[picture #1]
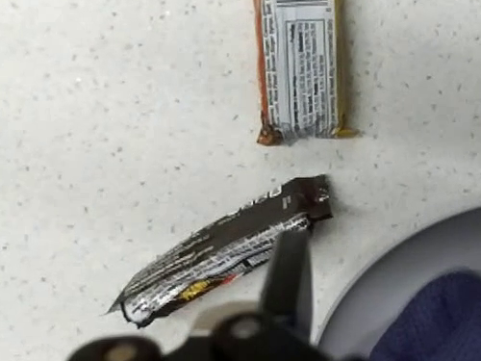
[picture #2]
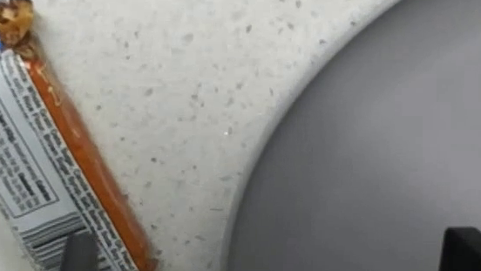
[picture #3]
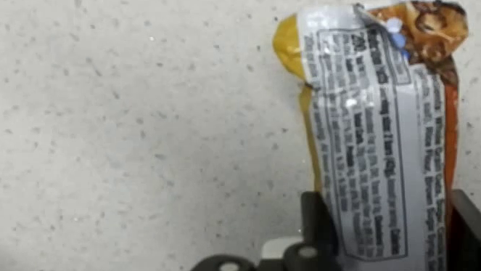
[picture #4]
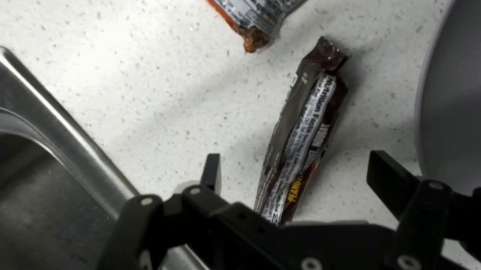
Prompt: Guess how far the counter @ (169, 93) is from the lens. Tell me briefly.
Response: Depth: 187 mm.

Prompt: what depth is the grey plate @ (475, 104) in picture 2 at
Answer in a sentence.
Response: It's roughly 250 mm from the lens.

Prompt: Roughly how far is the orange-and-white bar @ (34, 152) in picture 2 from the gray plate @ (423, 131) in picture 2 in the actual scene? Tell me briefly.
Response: Roughly 144 mm in a straight line.

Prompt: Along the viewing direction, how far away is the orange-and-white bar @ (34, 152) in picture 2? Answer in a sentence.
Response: It's about 210 mm away.

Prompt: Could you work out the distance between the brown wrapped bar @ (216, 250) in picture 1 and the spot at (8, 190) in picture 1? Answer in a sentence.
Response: The distance is about 120 mm.

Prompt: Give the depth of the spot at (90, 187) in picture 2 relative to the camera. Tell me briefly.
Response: Around 220 mm.

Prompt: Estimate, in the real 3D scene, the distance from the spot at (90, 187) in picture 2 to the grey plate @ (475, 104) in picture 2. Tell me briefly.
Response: Straight line: 144 mm.

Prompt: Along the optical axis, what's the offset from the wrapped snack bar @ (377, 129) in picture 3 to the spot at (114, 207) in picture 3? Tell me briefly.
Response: 112 mm.

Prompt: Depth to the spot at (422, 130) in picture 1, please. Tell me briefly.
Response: 357 mm, roughly.

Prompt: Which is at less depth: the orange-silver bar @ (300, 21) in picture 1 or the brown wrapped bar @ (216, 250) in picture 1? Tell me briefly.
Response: Closer: the orange-silver bar

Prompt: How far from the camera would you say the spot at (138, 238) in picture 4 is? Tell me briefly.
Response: Roughly 86 mm from the viewpoint.

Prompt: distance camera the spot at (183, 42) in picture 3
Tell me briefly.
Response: Roughly 215 mm.

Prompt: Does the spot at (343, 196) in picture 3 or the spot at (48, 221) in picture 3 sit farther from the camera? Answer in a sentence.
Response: It's the spot at (48, 221) in picture 3.

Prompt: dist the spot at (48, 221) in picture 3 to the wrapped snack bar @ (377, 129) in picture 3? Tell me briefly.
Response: Close to 179 mm.

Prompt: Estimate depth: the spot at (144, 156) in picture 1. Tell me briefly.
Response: Maybe 388 mm.

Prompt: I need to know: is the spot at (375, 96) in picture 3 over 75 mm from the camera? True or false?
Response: True

